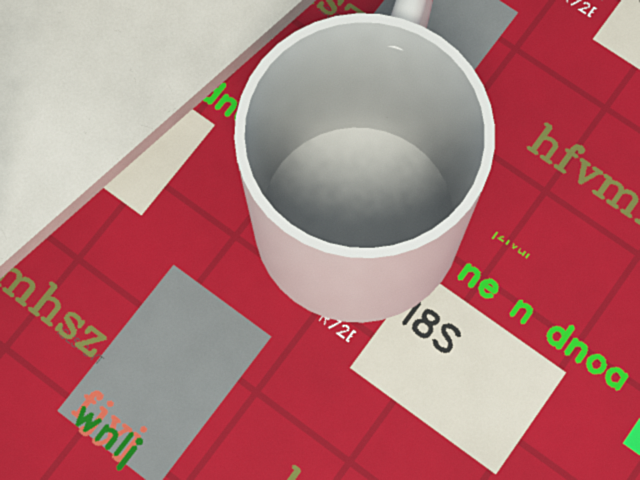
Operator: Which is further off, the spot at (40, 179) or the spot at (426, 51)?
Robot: the spot at (40, 179)
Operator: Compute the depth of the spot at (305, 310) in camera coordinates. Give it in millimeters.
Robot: 437 millimetres
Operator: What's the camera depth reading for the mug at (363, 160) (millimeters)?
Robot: 448 millimetres
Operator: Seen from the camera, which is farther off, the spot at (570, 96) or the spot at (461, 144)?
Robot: the spot at (570, 96)
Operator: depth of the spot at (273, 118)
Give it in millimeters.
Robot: 400 millimetres
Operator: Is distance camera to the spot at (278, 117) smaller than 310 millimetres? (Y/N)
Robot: N
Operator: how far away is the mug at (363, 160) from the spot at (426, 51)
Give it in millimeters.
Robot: 85 millimetres
